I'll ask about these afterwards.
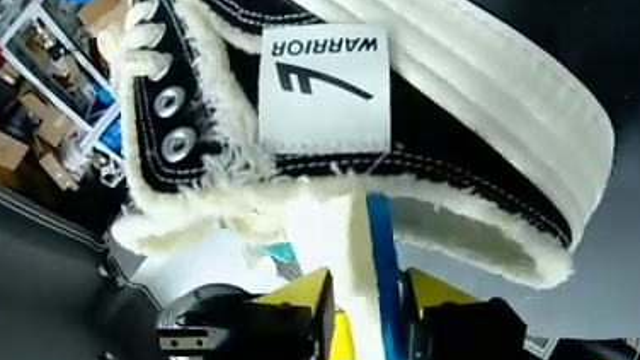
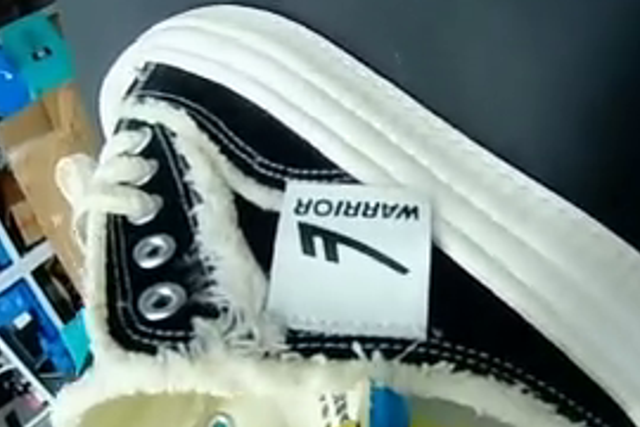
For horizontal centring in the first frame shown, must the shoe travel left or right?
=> left
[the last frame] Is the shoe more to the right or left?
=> right
